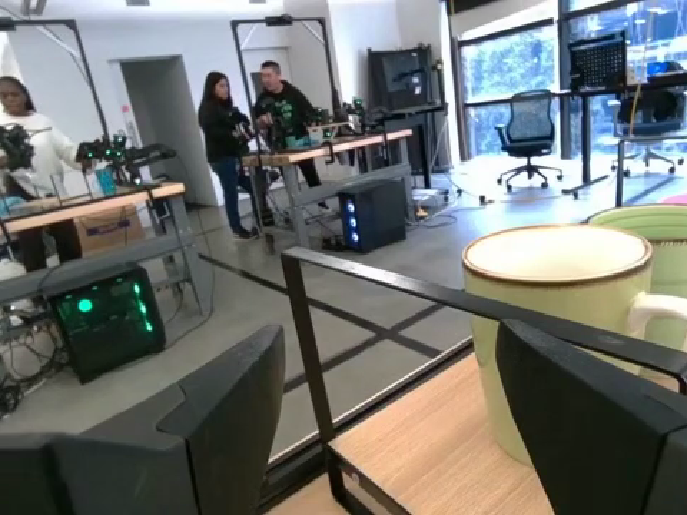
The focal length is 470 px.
Operator: What's the depth to the white mug at (556, 293)?
Robot: The range from the camera to the white mug at (556, 293) is 0.22m.
Operator: The white mug at (556, 293) is how far from point (410, 235)?
Robot: The distance from point (410, 235) to the white mug at (556, 293) is 3.60m.
Operator: how far away is point (139, 92) from point (102, 344)
Robot: Point (139, 92) lies at a distance from point (102, 344) of about 3.52m.
Operator: Range to point (410, 235)?
Robot: The range from the camera to point (410, 235) is 3.78m.
Operator: From point (90, 213), how far is point (361, 334)?
Robot: The 3D distance between point (90, 213) and point (361, 334) comes to 1.50m.
Operator: Compute the norm of the vector from point (143, 223) to point (676, 139).
Robot: Taking depth into account, point (143, 223) and point (676, 139) are 4.20m apart.
Operator: How far does the camera sit from point (102, 344)?
Robot: The z-distance from the camera to point (102, 344) is 2.37m.
Operator: What's the depth to point (143, 223)?
Robot: From where the picture was taken, point (143, 223) is about 2.96m away.
